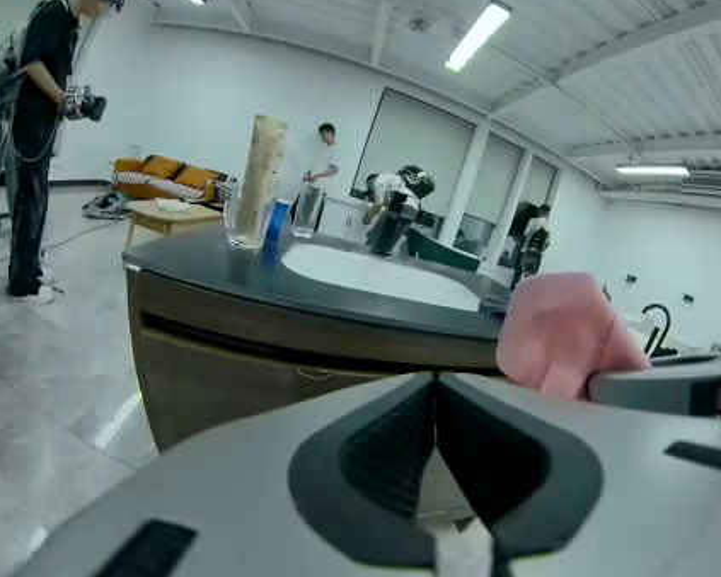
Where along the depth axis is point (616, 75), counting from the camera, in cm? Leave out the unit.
115.8

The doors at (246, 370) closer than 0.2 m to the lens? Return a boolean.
False

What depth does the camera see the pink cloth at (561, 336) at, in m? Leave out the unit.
0.126

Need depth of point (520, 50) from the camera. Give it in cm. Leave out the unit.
160.5

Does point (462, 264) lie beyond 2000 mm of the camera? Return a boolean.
True

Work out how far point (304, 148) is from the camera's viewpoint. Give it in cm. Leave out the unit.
330.6

